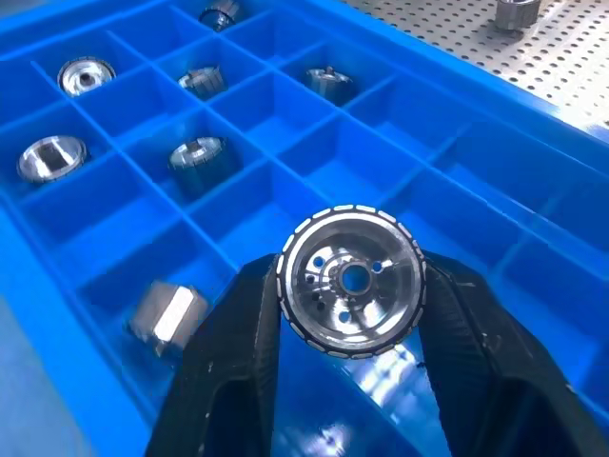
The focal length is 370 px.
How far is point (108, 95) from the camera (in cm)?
22.2
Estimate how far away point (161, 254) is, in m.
0.17
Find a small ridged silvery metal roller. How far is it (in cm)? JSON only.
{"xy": [202, 162], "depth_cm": 19.6}
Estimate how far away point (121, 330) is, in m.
0.16
